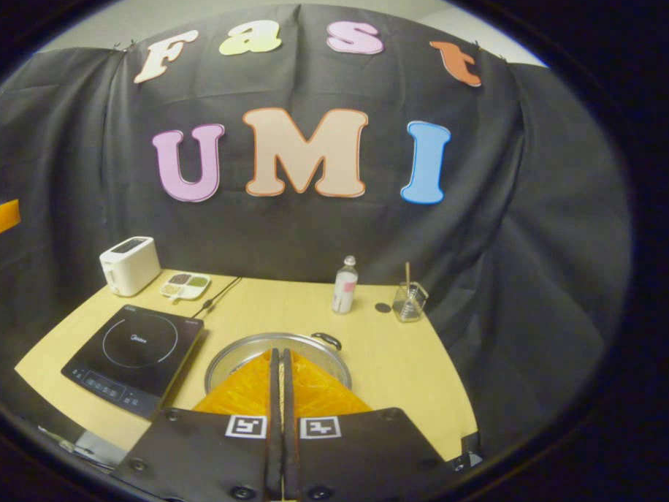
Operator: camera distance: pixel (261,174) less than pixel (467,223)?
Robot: Yes
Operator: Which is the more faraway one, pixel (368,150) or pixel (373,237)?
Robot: Pixel (373,237)
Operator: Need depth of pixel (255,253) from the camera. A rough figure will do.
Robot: Approx. 79 cm
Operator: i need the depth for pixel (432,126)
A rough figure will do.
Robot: Approx. 66 cm
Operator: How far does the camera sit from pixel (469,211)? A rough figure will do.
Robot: Approx. 79 cm
